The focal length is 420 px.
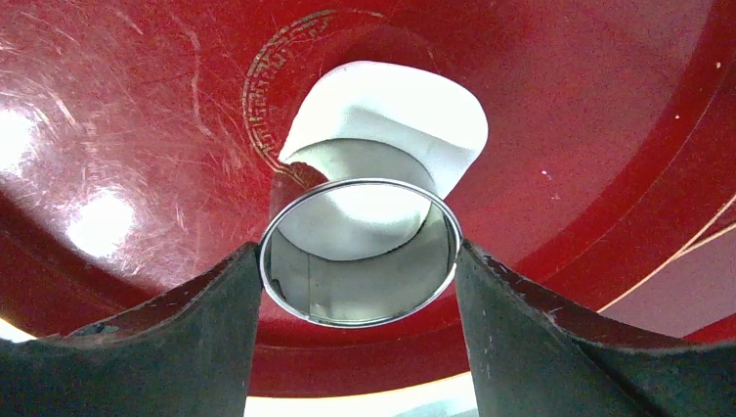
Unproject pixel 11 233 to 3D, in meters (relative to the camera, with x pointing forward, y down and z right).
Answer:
(0.161, 0.010, -0.140)

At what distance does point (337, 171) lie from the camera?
0.450 feet

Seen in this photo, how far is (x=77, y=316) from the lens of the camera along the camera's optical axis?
0.18 metres

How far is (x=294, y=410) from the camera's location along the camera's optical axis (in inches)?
10.86

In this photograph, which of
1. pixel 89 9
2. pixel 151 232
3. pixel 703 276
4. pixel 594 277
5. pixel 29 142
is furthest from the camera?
pixel 703 276

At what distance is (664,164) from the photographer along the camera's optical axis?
0.17 meters

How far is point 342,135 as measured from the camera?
14.5cm

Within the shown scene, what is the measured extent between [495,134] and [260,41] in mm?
89

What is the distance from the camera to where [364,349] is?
0.23 metres

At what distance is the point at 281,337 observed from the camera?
0.736ft

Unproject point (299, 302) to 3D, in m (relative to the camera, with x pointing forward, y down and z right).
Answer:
(0.149, 0.033, -0.024)

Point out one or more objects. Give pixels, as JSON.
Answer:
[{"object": "shiny metal ring cutter", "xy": [360, 253]}]

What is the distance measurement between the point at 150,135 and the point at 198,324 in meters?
0.09

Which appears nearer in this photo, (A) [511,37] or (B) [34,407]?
(B) [34,407]

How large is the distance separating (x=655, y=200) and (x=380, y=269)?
0.12 meters

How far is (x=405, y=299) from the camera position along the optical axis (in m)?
0.15

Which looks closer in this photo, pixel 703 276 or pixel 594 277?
pixel 594 277

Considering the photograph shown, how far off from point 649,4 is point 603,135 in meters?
0.05
